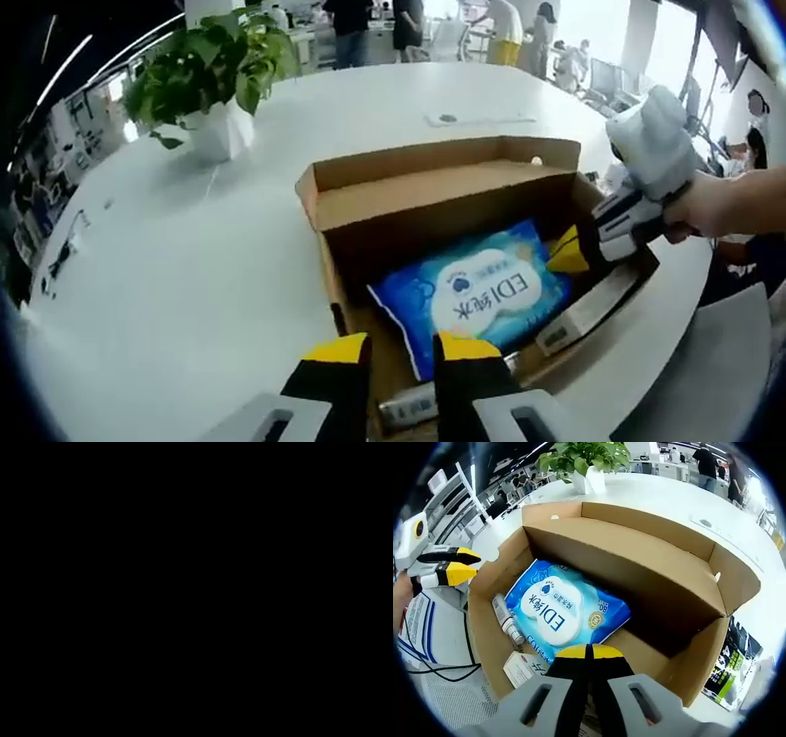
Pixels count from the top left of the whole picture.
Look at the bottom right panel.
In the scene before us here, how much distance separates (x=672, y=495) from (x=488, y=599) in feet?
2.127

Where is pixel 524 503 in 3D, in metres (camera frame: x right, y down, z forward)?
(-0.482, -0.620, 0.727)

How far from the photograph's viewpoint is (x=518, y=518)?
21.56 inches

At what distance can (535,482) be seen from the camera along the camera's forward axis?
3.640 meters

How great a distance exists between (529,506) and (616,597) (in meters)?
0.220

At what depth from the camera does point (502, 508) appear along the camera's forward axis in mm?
1747

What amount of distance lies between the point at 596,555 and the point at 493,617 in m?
0.192

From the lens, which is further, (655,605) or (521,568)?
(521,568)

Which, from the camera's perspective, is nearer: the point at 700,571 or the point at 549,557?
the point at 700,571

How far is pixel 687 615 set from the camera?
0.257 ft

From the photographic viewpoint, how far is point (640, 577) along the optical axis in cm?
9.5

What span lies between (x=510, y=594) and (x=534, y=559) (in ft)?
0.293

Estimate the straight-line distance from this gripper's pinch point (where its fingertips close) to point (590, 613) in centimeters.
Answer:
3.1

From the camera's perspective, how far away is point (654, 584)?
0.290 feet

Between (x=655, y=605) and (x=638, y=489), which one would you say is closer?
(x=655, y=605)

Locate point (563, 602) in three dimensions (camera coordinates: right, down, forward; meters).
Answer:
(-0.031, 0.018, 0.150)

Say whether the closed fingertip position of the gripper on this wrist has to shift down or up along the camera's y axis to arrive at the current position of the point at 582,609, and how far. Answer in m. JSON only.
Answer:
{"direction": "up", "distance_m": 0.031}

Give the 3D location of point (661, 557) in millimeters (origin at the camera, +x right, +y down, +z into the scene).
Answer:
(68, -28, 106)

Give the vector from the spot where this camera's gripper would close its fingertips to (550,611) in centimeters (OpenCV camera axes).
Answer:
(-5.8, -2.6, 2.2)

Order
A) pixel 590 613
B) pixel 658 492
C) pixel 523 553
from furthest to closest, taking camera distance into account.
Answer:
pixel 658 492
pixel 523 553
pixel 590 613

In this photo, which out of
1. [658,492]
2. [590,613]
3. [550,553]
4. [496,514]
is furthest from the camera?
[496,514]

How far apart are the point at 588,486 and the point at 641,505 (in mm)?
258

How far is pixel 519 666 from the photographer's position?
90 millimetres

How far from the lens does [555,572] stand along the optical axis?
18.1 cm

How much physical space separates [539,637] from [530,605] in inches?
1.94

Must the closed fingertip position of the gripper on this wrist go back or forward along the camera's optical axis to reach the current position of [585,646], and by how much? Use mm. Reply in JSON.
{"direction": "back", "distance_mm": 28}

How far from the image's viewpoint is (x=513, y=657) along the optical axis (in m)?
0.095
